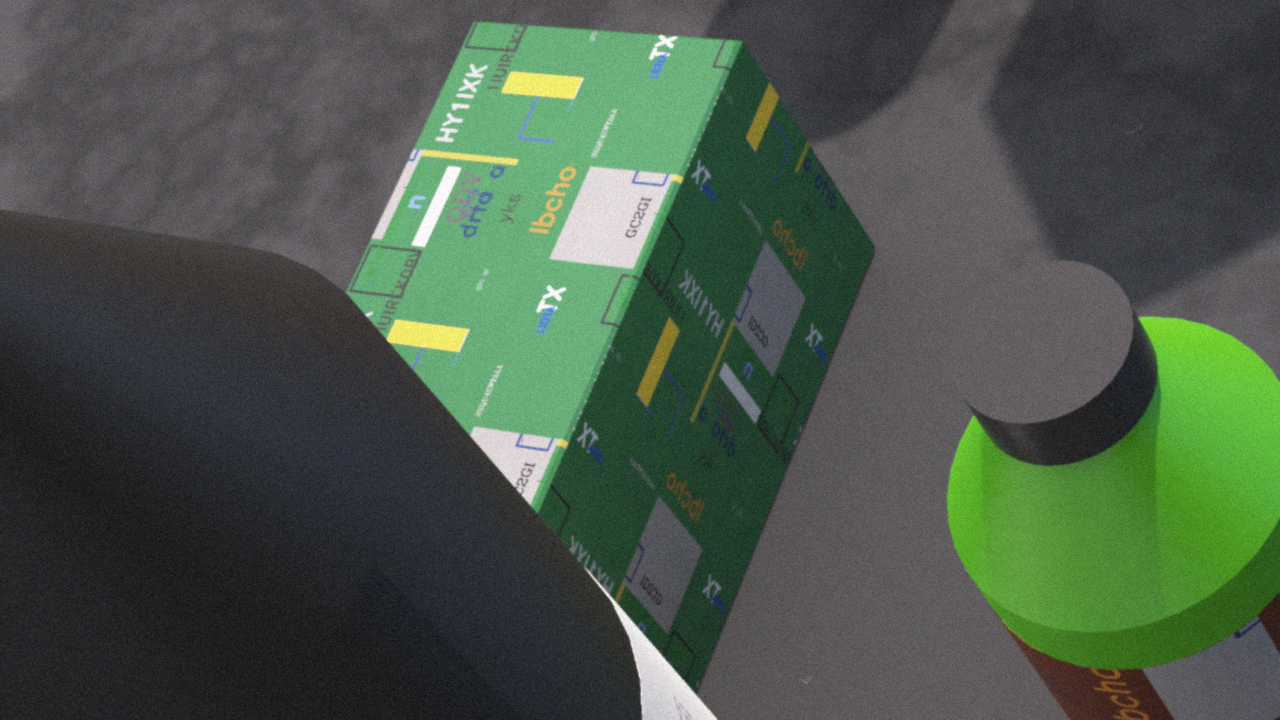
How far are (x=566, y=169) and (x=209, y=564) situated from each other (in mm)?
265

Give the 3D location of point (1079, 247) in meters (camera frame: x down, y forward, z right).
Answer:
(-0.023, 0.720, 0.091)

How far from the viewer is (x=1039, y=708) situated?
0.67 meters

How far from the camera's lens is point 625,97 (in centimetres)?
69.0

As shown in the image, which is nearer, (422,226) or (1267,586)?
(1267,586)

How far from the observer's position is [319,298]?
18.25 inches

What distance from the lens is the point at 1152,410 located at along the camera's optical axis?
549 millimetres

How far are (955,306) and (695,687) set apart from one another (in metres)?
0.10

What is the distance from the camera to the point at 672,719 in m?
0.52

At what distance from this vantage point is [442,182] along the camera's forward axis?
2.292 ft

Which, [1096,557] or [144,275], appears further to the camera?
[1096,557]

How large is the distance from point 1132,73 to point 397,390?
12.57 inches

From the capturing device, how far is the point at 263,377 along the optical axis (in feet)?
1.45

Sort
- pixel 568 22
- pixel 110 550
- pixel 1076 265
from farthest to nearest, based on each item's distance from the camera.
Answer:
pixel 568 22, pixel 1076 265, pixel 110 550

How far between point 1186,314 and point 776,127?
9.0 cm

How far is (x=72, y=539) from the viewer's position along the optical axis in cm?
42.5

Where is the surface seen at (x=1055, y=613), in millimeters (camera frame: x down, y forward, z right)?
(41, 562, 67)

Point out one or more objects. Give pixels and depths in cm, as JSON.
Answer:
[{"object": "bottle", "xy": [1120, 498], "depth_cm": 55.0}]
